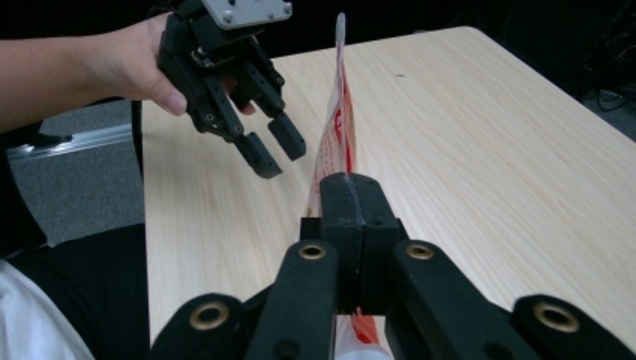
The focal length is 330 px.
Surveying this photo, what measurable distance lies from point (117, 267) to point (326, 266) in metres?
0.400

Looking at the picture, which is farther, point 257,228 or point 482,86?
point 482,86

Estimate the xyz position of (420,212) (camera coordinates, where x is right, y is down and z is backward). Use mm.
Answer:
(110, 35, -347)

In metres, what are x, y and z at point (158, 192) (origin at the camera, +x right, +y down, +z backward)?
(-0.174, 0.014, -0.356)

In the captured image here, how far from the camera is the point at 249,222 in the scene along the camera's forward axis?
335 mm

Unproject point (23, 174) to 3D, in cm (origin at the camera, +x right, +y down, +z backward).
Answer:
(-102.2, -1.7, -112.3)

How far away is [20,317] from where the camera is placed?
29.4 cm

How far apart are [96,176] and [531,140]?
1.262 m

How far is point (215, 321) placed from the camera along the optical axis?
0.056 metres

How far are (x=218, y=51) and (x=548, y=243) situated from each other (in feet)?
1.163

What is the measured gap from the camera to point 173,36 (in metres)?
0.226

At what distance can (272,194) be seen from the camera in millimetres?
358

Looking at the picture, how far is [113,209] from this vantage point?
1.043 m

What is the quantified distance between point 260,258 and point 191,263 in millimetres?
64

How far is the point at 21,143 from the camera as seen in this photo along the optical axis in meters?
0.346

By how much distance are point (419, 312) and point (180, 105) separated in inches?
8.94

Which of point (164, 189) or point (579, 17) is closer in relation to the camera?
point (164, 189)

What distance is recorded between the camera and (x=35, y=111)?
0.315m

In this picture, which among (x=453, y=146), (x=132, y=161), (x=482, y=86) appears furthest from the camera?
(x=132, y=161)

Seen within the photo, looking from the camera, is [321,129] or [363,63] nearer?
[321,129]

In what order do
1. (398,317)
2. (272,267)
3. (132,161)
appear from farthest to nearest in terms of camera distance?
1. (132,161)
2. (272,267)
3. (398,317)

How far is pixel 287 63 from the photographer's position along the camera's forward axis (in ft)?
1.705

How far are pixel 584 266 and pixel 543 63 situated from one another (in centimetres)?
138.6
